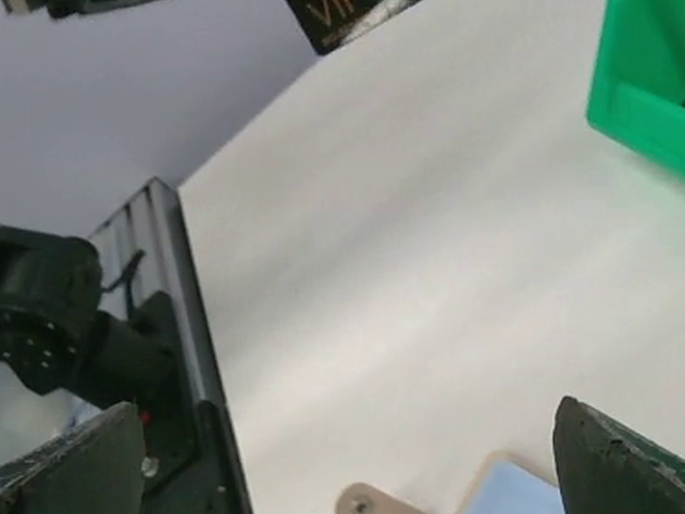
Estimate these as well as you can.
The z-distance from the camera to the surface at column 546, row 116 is forty-six centimetres.
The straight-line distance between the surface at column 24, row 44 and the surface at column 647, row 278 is sixty-one centimetres.
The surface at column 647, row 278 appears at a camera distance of thirty-four centimetres.
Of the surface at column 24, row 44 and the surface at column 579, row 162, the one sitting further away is the surface at column 24, row 44.
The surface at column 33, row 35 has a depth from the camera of seventy centimetres.
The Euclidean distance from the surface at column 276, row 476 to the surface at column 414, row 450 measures ten centimetres.
